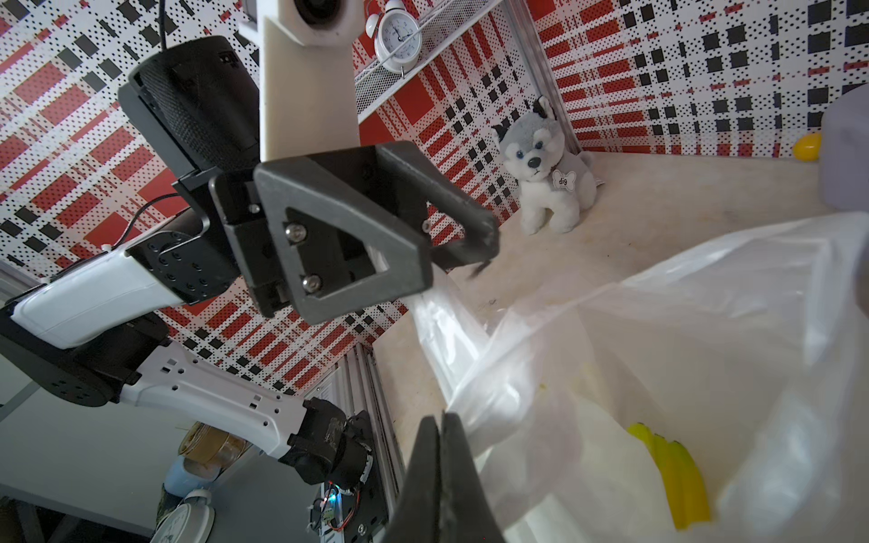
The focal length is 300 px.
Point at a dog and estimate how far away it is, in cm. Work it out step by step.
Pixel: (544, 159)
Edge pixels: (515, 121), (573, 228)
Span in the image = √((573 − 515)² + (228 − 121)²) = 122 px
True span ≈ 22.3 cm
Depth = focal length × true span / span in the image = 300 × 22.3 / 122 = 54.8 cm
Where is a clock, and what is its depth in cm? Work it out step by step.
Pixel: (398, 33)
Edge pixels: (375, 52), (416, 21)
Span in the image = √((416 − 375)² + (52 − 21)²) = 51 px
True span ≈ 8.7 cm
Depth = focal length × true span / span in the image = 300 × 8.7 / 51 = 51.2 cm
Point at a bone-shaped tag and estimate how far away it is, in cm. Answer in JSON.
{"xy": [564, 180], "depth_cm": 57.1}
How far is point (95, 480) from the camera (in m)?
0.76
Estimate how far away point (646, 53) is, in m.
0.54
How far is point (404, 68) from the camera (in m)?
0.55
